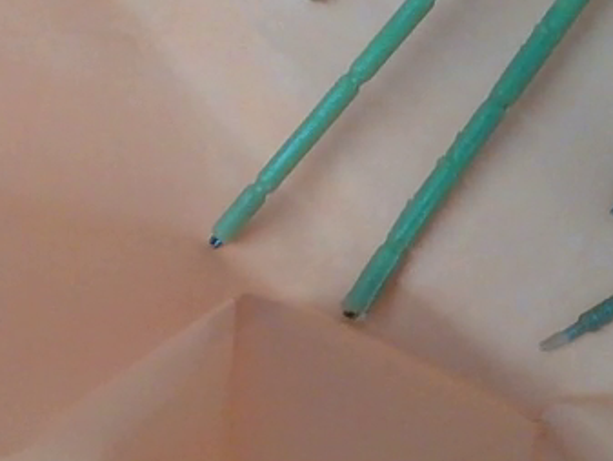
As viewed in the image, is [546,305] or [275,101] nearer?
[546,305]

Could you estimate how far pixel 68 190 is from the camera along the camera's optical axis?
0.545 ft

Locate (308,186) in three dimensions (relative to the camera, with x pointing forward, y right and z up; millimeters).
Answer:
(192, 0, 11)

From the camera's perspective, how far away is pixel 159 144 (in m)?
0.18

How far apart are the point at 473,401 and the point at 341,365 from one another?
0.03m

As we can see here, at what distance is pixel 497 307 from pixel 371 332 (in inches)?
1.24

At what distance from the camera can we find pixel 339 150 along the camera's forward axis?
18.9 cm

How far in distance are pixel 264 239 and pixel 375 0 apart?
2.55 inches

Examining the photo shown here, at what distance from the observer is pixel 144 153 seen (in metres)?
0.18

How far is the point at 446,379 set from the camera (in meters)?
0.17

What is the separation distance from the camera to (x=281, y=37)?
19.2 cm

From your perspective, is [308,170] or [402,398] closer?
[402,398]

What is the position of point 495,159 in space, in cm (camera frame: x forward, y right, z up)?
(17.3, 4.3, 1.6)

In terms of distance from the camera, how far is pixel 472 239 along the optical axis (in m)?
0.18

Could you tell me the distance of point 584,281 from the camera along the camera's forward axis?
0.17 metres

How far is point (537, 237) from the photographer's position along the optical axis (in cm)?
17.0

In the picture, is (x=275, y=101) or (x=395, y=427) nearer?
(x=395, y=427)

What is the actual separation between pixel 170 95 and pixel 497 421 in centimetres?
11.6

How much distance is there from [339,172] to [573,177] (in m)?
0.06

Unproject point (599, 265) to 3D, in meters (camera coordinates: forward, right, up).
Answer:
(0.165, 0.063, -0.008)

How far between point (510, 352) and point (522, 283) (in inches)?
0.66
